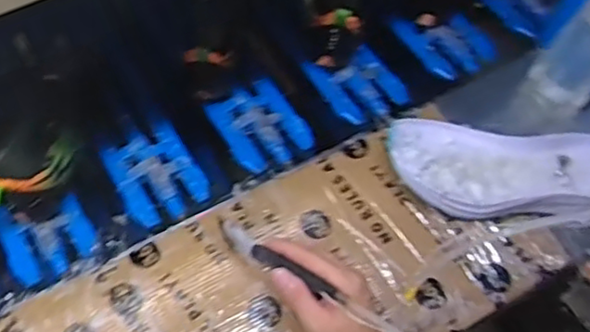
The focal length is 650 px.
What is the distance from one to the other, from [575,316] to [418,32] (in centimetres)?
40.7

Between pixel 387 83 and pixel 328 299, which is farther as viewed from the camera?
pixel 387 83

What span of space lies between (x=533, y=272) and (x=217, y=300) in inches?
13.08

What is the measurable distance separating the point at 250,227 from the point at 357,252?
11.5cm

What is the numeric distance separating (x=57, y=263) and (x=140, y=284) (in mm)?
107

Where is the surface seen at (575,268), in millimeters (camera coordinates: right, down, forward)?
(292, 110, 718)

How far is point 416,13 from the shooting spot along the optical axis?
91.6 cm

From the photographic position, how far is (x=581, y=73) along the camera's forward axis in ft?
2.713

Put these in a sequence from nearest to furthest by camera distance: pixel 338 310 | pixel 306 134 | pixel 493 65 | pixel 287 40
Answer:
pixel 338 310
pixel 306 134
pixel 493 65
pixel 287 40

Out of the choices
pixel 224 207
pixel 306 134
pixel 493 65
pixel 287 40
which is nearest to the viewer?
pixel 224 207

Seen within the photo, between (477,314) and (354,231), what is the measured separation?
0.147 meters

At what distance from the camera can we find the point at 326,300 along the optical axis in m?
0.574

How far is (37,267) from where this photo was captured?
675 mm

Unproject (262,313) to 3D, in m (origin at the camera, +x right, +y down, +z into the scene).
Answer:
(-0.033, 0.148, 0.640)

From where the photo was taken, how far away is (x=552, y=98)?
2.732 feet

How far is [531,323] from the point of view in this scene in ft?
2.674

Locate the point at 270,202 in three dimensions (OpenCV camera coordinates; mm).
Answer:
(-28, 41, 702)

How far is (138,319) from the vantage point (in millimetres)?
616

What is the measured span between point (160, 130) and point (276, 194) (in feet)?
0.591

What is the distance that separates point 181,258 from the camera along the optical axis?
656 millimetres

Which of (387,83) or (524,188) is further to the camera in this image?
(387,83)

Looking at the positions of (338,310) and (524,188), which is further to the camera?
(524,188)

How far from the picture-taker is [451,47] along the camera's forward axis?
0.908 m
